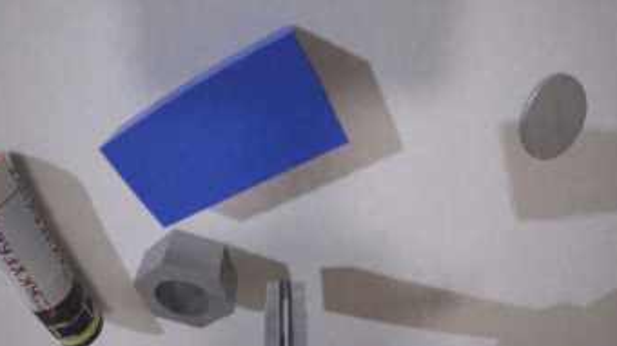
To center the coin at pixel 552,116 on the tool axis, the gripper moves 7.3 cm to the right and 5.4 cm up.
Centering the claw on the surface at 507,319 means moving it 10.1 cm to the right and 4.4 cm down.
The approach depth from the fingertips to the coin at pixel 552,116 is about 0.6 cm.
